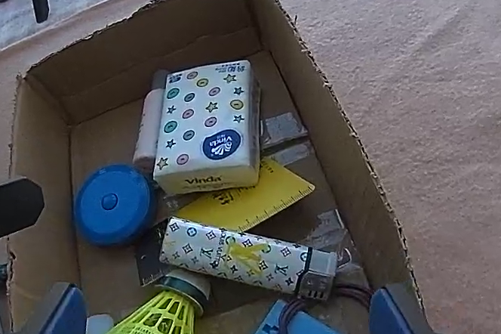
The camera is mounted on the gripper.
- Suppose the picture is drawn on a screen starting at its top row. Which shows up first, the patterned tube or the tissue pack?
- The tissue pack.
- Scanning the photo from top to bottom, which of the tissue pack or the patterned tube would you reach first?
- The tissue pack.
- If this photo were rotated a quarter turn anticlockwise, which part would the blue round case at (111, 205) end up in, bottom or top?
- Bottom.
